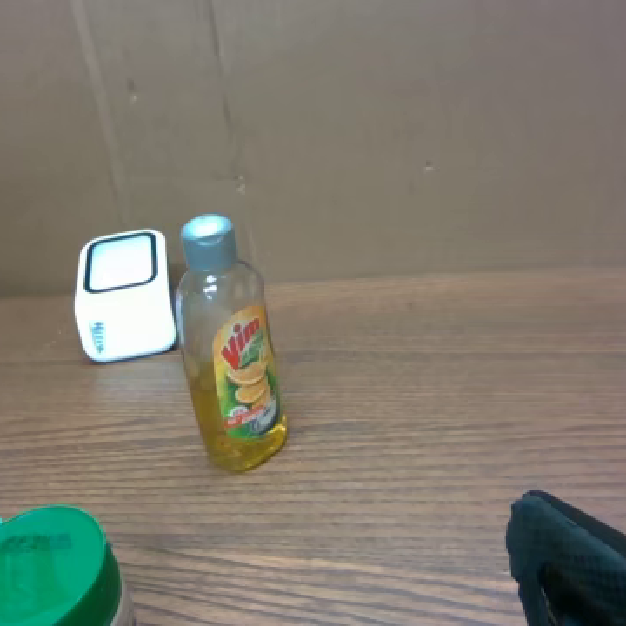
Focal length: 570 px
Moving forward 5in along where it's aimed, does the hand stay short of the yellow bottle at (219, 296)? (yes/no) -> Yes.
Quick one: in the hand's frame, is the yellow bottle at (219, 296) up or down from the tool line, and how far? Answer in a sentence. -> The up/down offset of the yellow bottle at (219, 296) from the tool axis, in the tool frame, is 58mm down.
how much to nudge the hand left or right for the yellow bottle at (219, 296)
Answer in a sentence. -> Laterally, the yellow bottle at (219, 296) lies away from the gripper tips by 13mm to the left.
